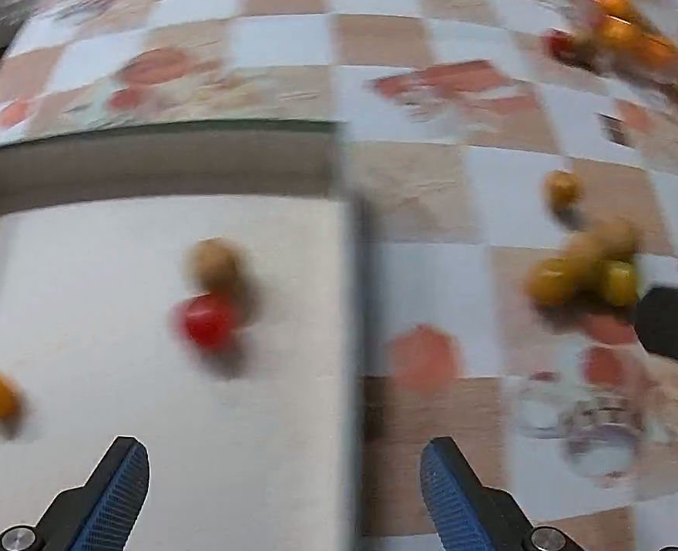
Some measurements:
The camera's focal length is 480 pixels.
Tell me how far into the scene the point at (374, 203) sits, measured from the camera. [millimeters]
229 mm
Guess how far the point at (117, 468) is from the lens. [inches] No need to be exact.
4 in
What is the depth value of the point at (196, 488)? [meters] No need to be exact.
0.16 m
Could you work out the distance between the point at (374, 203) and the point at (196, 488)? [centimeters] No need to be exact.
15 cm
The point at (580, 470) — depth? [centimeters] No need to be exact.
18 cm
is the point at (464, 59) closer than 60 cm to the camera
yes
